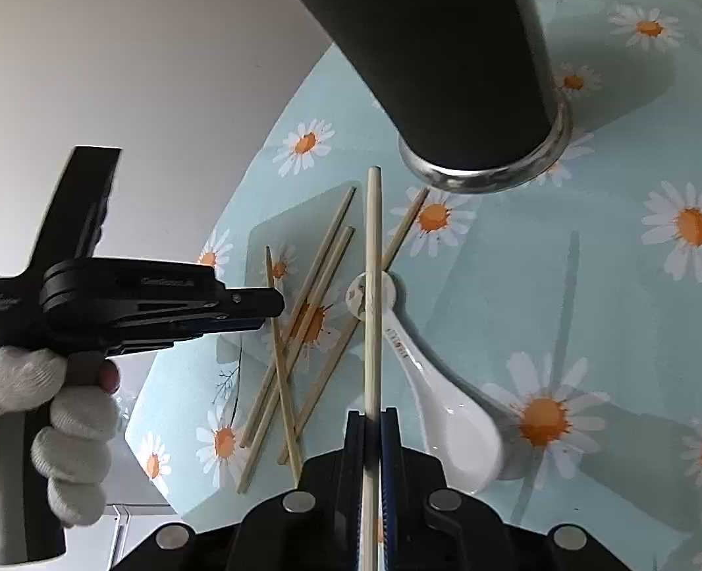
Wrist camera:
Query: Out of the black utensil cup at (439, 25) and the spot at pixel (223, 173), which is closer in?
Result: In the comparison between the black utensil cup at (439, 25) and the spot at pixel (223, 173), the closer to the camera is the black utensil cup at (439, 25).
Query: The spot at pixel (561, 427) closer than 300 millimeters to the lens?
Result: yes
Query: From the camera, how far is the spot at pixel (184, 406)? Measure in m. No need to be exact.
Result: From where the picture was taken, the spot at pixel (184, 406) is about 0.29 meters away.
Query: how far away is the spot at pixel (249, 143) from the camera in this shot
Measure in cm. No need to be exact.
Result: The depth of the spot at pixel (249, 143) is 153 centimeters.
